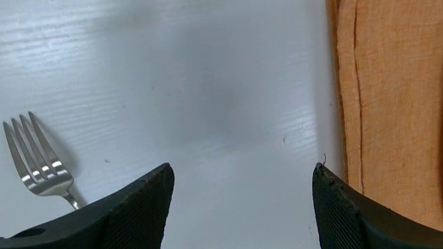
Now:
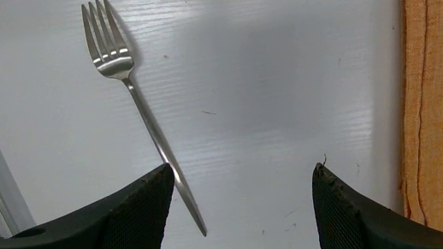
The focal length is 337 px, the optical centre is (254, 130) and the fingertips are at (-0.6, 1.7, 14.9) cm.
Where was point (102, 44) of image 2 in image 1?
[31, 161]
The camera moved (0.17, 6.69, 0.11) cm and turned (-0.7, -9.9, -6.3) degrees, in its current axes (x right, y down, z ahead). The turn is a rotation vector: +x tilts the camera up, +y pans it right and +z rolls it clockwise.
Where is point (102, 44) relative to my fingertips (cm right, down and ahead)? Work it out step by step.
Match in image 1: (31, 161)
Lens distortion: small
Corrected for the turn = (31, 161) rotated by (0.7, 9.9, 6.3) degrees = (105, 135)
Parallax in y = 135 − 44 = 91 px
Pixels from centre = 135 − 130 = 5 px
Depth = (focal length × move down − pixels from centre × move ahead) ÷ parallax = (337 × 6.69 − 5 × 0.11) ÷ 91 = (2254.53 − 0.55) ÷ 91 = 2253.98 ÷ 91 = 24.8 cm
Right of the camera = (x − centre x) × depth ÷ focal length = (102 − 254) × 24.8 ÷ 337 = -11.2 cm
Down from the camera = (y − centre y) × depth ÷ focal length = (44 − 130) × 24.8 ÷ 337 = -6.3 cm
Offset = (right, down, depth) − fingertips = (-11.2, -6.3, 24.8) − (-0.6, 1.7, 14.9) = (-10.6, -8.0, 9.9) cm
Between the fingers? no
